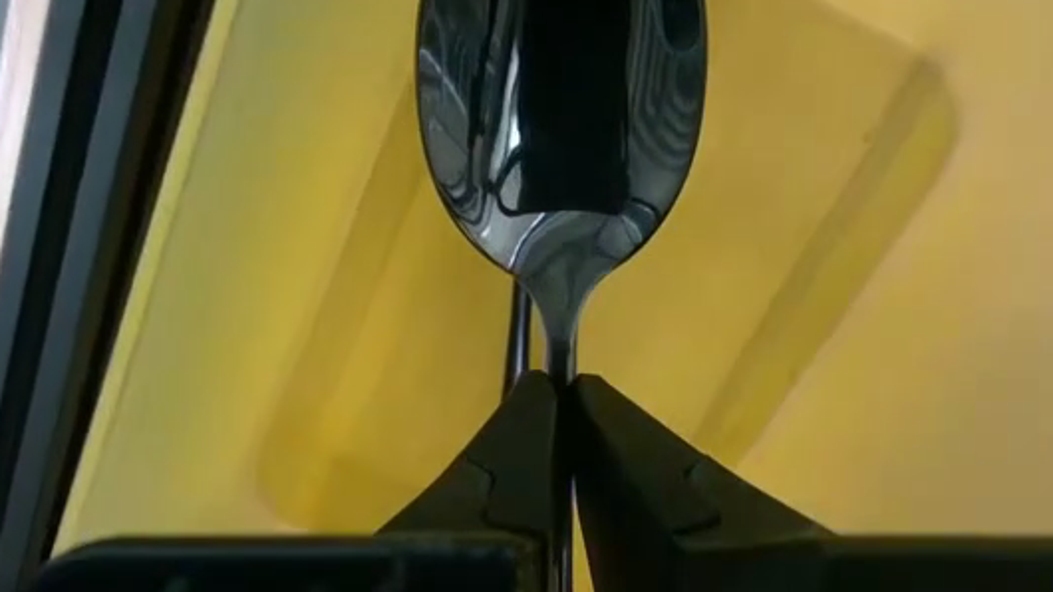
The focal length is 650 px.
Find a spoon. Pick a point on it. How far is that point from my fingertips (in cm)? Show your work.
Where the fingertips would meet: at (564, 400), depth ≈ 11.0 cm
Spoon: at (563, 14), depth ≈ 9.3 cm
Ahead = object depth − fingertip depth = 9.3 − 11.0 = -1.7 cm
Right of the fingertips ≈ -0.2 cm
Down from the fingertips ≈ -5.9 cm
Distance = √(ahead² + right² + down²) = √((-1.7)² + (-0.2)² + (-5.9)²) = 6.1 cm
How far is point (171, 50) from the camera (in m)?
0.125
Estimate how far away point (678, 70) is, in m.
0.095
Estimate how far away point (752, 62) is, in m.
0.128
